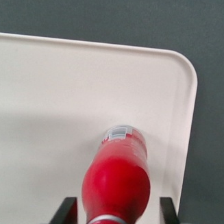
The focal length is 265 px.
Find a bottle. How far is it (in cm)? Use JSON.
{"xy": [116, 187], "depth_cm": 15.3}
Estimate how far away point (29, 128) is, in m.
0.299
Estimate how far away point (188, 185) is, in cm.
31.4
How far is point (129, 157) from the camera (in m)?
0.180
